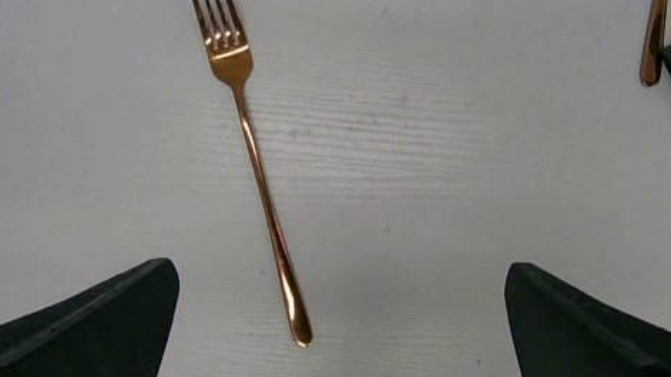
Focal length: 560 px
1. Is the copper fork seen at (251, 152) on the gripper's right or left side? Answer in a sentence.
From the hand's current position, the copper fork seen at (251, 152) is to the left.
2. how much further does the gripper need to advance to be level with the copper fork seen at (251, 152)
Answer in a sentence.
Along the tool axis, the copper fork seen at (251, 152) sits beyond the tool tip by 0.142 m.
